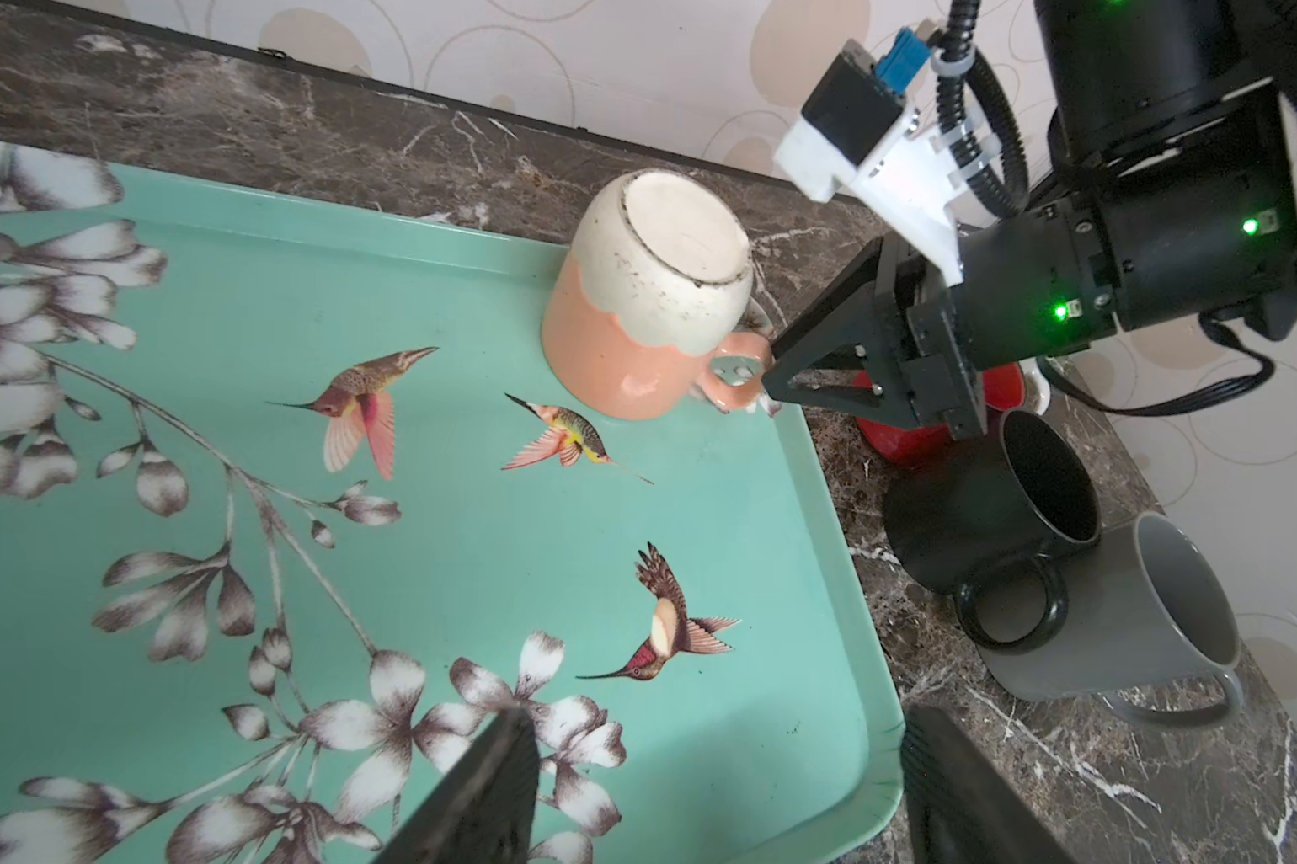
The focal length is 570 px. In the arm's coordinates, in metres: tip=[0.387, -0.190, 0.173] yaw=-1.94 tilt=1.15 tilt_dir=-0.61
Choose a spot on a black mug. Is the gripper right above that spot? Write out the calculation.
Black mug: at (994, 512)
Going straight down, the gripper lands at: (514, 808)
Gap right in the image ≈ 0.220 m
Gap up in the image ≈ 0.129 m
Image right, in the arm's axes = (cos(yaw), sin(yaw)) = (cos(-1.94), sin(-1.94)) = (-0.361, -0.933)
Image up, in the arm's axes = (-sin(yaw), cos(yaw)) = (0.933, -0.361)
Move = gap right × image right + gap up × image up = 0.220 × (-0.361, -0.933) + 0.129 × (0.933, -0.361) = (0.041, -0.252) m
New position = tip + move = (0.387, -0.190) + (0.041, -0.252) = (0.428, -0.442) m
Length of the move = √(0.041² + (-0.252)²) = 0.255 m
Lined up (within 0.02 m)? 0.255 ≥ 0.02, so no
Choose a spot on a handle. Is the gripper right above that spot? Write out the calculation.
Handle: at (1213, 716)
Going straight down, the gripper lands at: (514, 808)
Gap right in the image ≈ 0.356 m
Gap up in the image ≈ 0.041 m
Image right, in the arm's axes = (cos(yaw), sin(yaw)) = (cos(-1.94), sin(-1.94)) = (-0.361, -0.933)
Image up, in the arm's axes = (-sin(yaw), cos(yaw)) = (0.933, -0.361)
Move = gap right × image right + gap up × image up = 0.356 × (-0.361, -0.933) + 0.041 × (0.933, -0.361) = (-0.090, -0.347) m
New position = tip + move = (0.387, -0.190) + (-0.090, -0.347) = (0.297, -0.537) m
Length of the move = √((-0.090)² + (-0.347)²) = 0.358 m
Lined up (within 0.02 m)? 0.358 ≥ 0.02, so no
